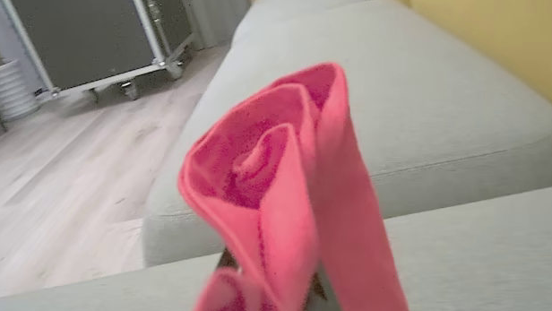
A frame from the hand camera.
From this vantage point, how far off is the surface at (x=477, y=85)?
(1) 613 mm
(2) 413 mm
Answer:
(1) 613 mm
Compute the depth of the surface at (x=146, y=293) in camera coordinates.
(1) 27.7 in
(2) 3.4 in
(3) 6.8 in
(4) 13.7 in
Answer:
(4) 13.7 in
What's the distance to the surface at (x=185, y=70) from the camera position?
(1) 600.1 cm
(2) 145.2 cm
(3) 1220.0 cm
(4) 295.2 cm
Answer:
(4) 295.2 cm
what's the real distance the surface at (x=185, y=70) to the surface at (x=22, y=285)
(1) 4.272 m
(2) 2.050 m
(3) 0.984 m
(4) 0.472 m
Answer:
(2) 2.050 m
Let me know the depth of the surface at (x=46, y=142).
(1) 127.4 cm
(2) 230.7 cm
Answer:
(2) 230.7 cm
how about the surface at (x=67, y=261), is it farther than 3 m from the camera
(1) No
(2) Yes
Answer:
(1) No
